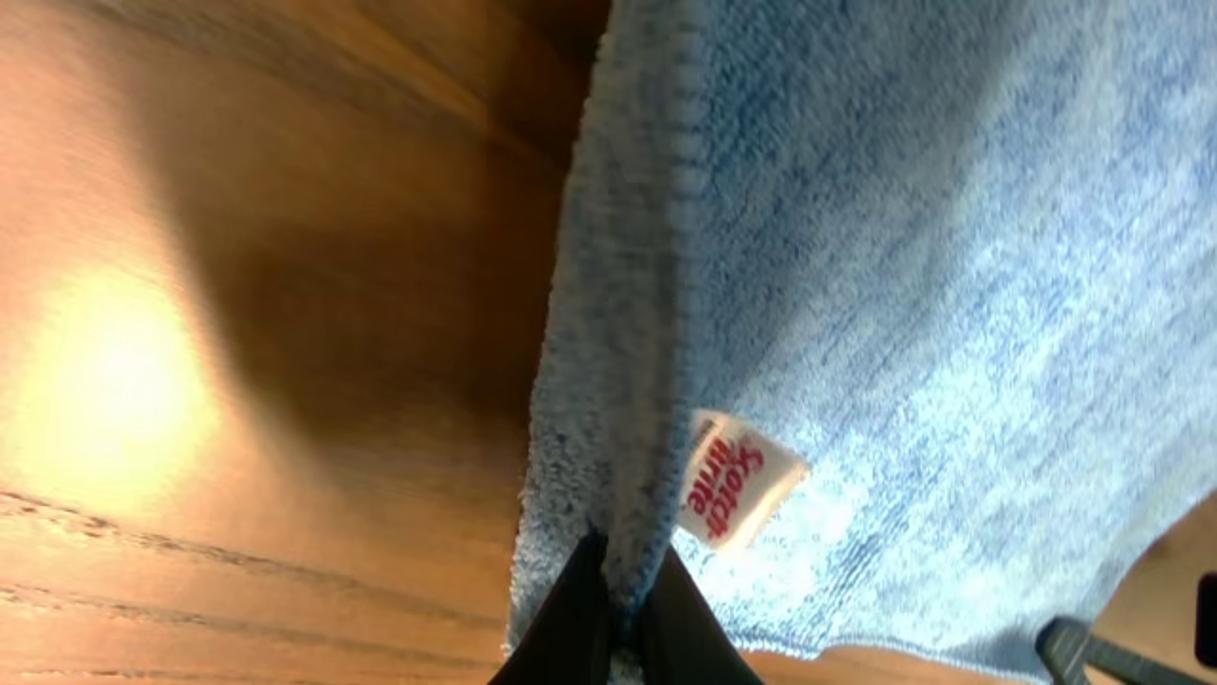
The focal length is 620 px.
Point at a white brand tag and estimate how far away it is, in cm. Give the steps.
Position in the image: (746, 472)
Opposite edges: (693, 534), (757, 432)
Size in pixels = sqrt((757 - 693)^2 + (534 - 432)^2) = 120 px
True size: about 2.2 cm
Depth = focal length * true size / size in pixels = 620 * 2.2 / 120 = 11.4 cm
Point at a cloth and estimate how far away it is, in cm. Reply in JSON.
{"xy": [888, 236], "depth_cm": 10.3}
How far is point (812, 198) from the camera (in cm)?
9.3
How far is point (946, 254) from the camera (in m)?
0.110
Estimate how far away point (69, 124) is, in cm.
6.0
